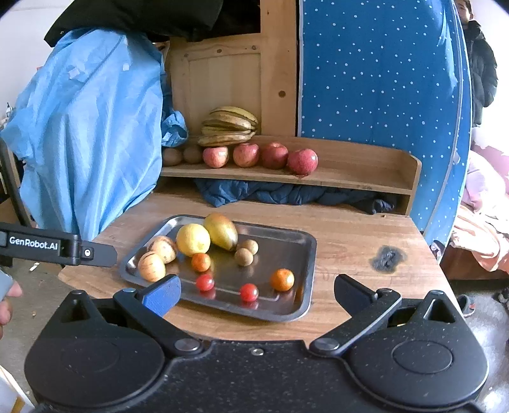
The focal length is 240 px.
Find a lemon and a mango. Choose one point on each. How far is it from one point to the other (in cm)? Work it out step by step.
Lemon: pixel (193, 239), depth: about 36.6 cm
Mango: pixel (220, 231), depth: about 39.8 cm
Difference across the image: about 4.2 cm
Depth difference = 39.8 - 36.6 = 3.2 cm
Distance = sqrt(difference across the image^2 + depth difference^2) = sqrt(4.2^2 + 3.2^2) = 5.3 cm
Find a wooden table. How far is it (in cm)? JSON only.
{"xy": [350, 222], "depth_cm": 48.7}
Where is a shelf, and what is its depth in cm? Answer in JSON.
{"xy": [365, 171], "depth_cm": 55.6}
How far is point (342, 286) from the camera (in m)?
0.113
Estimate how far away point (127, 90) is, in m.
0.459
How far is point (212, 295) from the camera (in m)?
0.324
